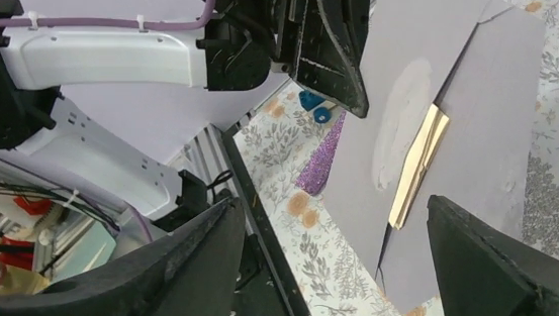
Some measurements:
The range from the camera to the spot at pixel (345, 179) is 35.6 centimetres.
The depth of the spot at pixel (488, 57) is 21.6 centimetres.
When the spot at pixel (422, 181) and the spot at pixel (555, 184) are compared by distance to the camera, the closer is the spot at pixel (422, 181).
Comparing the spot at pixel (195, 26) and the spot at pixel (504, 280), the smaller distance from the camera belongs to the spot at pixel (504, 280).
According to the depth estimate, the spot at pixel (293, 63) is 37.5 centimetres from the camera.
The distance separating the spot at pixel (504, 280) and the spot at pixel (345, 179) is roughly 28.0 centimetres.
